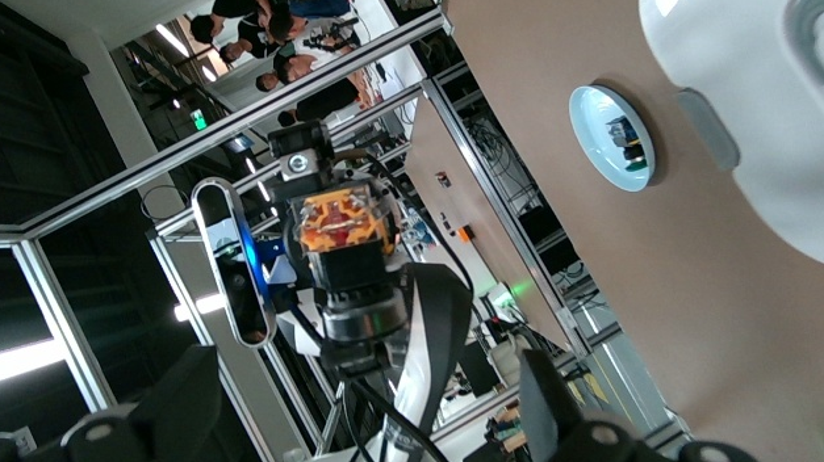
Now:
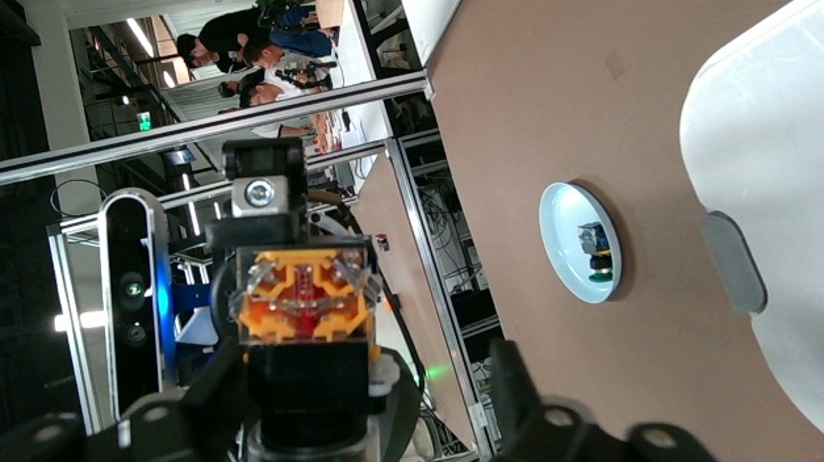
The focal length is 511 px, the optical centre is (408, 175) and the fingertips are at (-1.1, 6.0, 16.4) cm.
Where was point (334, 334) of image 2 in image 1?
[359, 239]
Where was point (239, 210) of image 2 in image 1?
[287, 176]
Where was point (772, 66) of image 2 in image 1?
out of view
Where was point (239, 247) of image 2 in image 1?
[292, 198]
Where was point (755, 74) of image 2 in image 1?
out of view
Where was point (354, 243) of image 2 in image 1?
[360, 182]
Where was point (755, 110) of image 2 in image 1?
out of view
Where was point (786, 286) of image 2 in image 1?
[749, 138]
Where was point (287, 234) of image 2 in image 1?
[318, 185]
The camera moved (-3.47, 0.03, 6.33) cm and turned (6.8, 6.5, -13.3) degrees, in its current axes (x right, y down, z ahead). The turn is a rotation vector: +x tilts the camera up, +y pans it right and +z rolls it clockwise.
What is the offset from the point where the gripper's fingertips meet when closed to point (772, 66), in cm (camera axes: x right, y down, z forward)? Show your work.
Match in image 1: out of view, so can't triangulate
Estimated depth ≈ 25.8 cm
Right of the camera ≈ 18.6 cm
Down from the camera ≈ -5.6 cm
From the fingertips = (right, down, depth) − fingertips = (18.6, -5.6, 25.8) − (-1.1, 6.0, 16.4) = (19.7, -11.6, 9.4) cm
Between the fingers? no
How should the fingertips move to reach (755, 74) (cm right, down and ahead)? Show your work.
Match in image 1: out of view, so can't triangulate
Estimated depth ≈ 26.7 cm
Right of the camera ≈ 18.4 cm
Down from the camera ≈ -5.4 cm
From the fingertips = (right, down, depth) − fingertips = (18.4, -5.4, 26.7) − (-1.1, 6.0, 16.4) = (19.5, -11.4, 10.3) cm
Between the fingers? no
